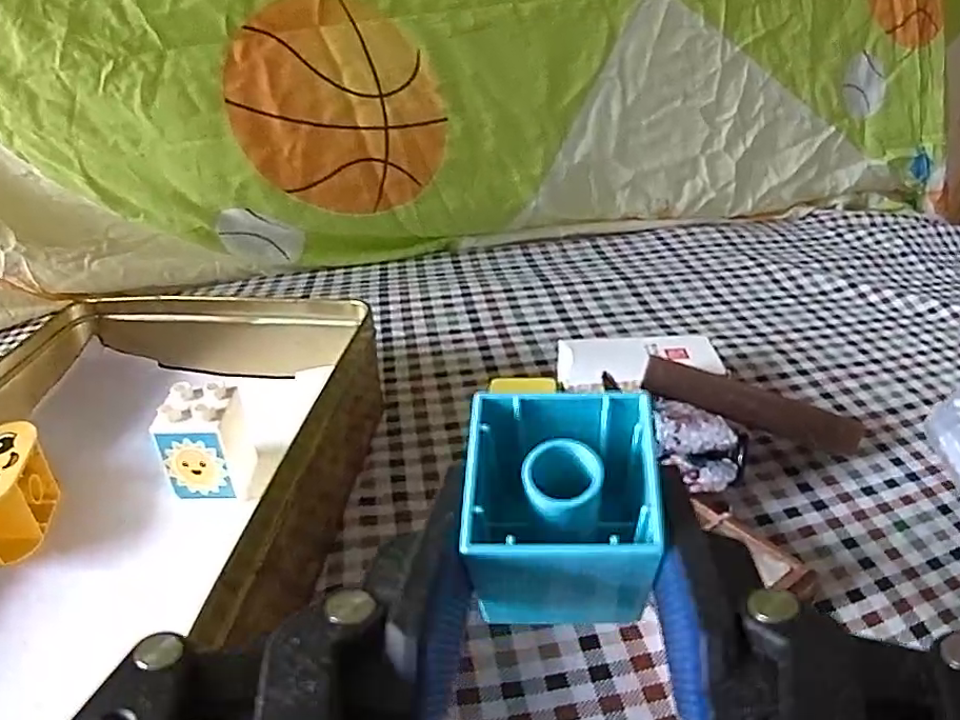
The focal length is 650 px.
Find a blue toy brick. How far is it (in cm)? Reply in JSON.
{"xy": [546, 559], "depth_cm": 9.4}
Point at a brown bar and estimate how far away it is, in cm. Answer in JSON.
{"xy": [757, 407], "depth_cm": 25.9}
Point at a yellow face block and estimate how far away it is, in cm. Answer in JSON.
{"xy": [14, 459], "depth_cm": 19.0}
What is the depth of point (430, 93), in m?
0.421
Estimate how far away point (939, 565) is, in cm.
20.6
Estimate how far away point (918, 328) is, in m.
0.392
